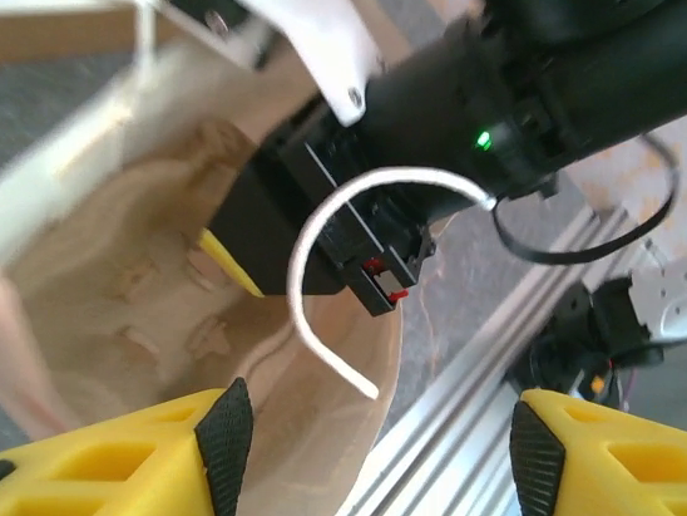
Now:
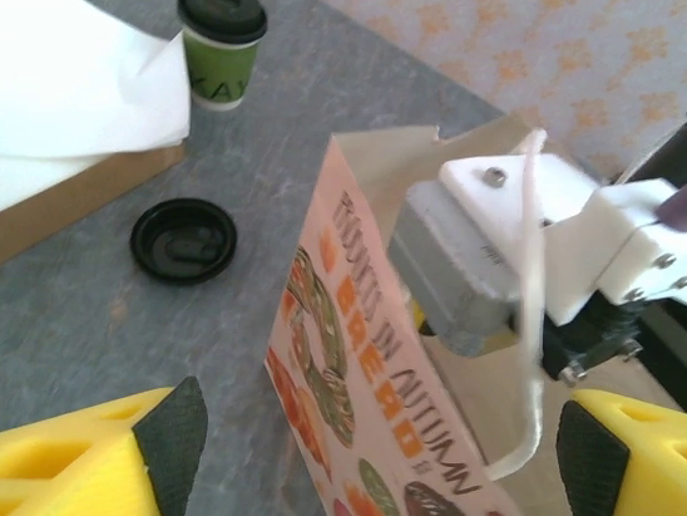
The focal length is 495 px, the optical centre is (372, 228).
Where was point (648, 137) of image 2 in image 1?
[643, 182]
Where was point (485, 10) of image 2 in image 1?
hidden
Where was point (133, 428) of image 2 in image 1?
on the gripper
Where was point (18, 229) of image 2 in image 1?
[27, 38]
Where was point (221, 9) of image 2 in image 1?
out of view
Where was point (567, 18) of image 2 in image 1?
hidden
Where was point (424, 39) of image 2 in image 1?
hidden
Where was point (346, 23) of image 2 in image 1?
out of view
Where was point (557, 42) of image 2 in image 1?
hidden
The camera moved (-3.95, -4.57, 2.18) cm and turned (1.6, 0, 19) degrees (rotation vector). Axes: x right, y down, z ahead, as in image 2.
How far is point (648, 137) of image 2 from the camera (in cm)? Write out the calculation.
Same point in image 1: (643, 182)
Lens distortion: small
Without the rotation = (643, 182) rotated by (-1.6, 0, -19) degrees = (614, 110)
Parallax in x = 614 - 648 = -34 px
Pixels from centre = 614 - 372 = 242 px
Depth = (focal length * move right - pixels from centre * move ahead) / parallax = (495 * (-3.95) - 242 * 2.18) / (-34) = (-1955.25 - 527.56) / (-34) = -2482.81 / (-34) = 73.0 cm
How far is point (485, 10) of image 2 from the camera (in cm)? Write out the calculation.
Same point in image 1: hidden, so can't triangulate
Depth: about 73.1 cm
